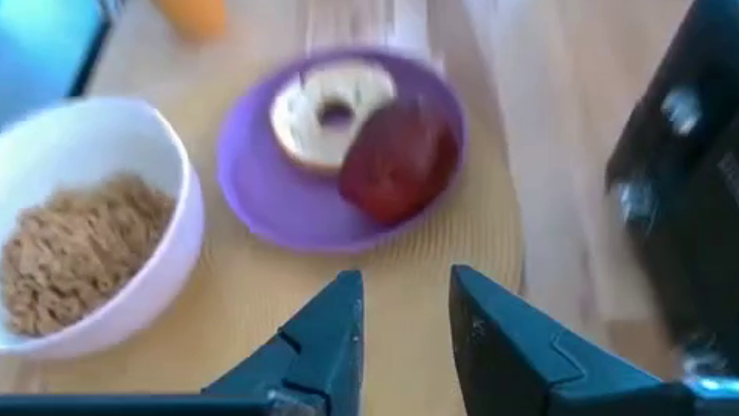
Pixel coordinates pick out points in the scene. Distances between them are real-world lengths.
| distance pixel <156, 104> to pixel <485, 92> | 0.311 m |
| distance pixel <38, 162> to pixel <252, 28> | 0.248 m |
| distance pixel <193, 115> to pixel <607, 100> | 0.365 m |
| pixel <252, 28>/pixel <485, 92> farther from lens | pixel <252, 28> |
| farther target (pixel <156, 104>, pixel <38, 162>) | pixel <156, 104> |
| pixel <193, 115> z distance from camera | 0.469 m |
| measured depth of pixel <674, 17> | 0.445 m |
